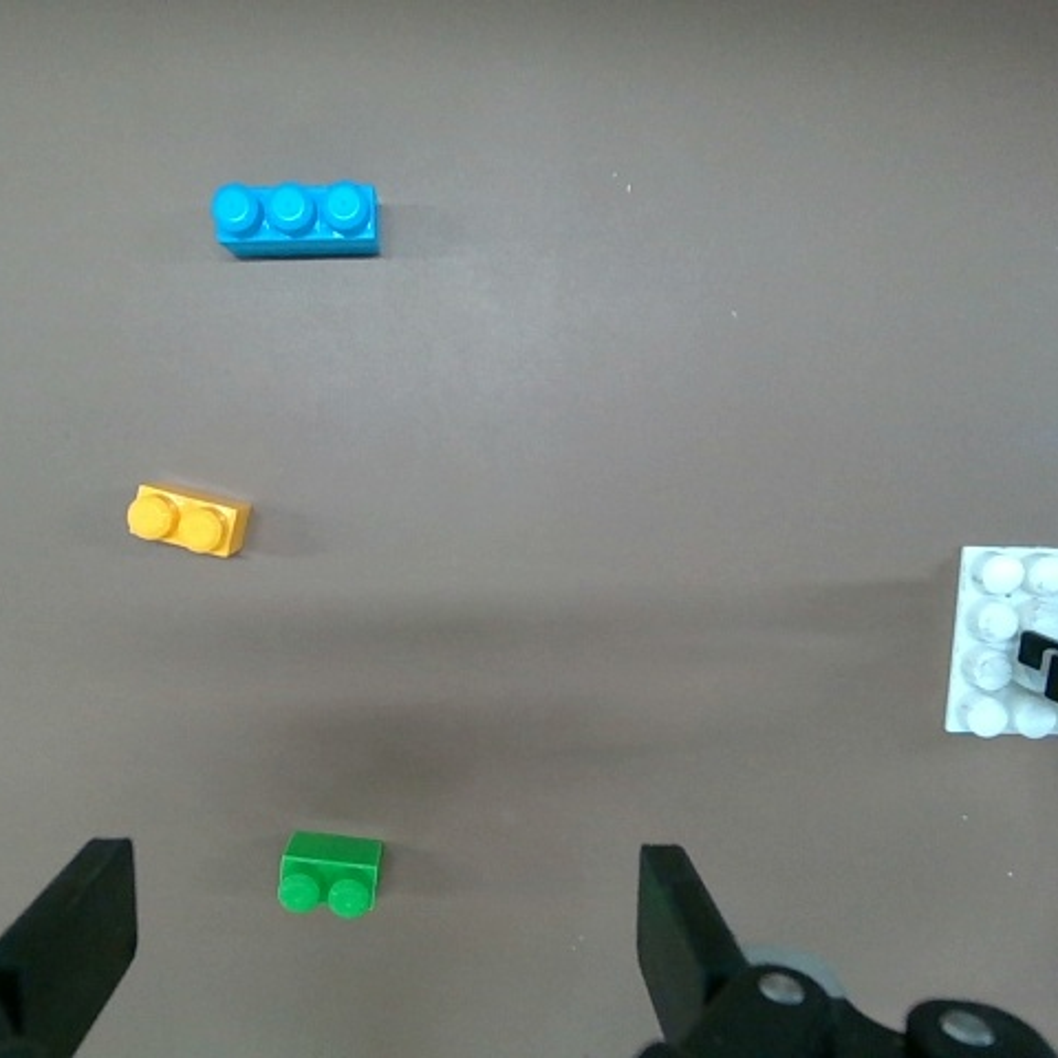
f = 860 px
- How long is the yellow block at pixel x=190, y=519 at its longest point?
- Roughly 7.0 cm
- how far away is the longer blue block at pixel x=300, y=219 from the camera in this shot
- Roughly 49.0 cm
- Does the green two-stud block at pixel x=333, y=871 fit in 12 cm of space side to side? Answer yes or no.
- Yes
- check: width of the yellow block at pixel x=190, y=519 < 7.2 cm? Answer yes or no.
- Yes
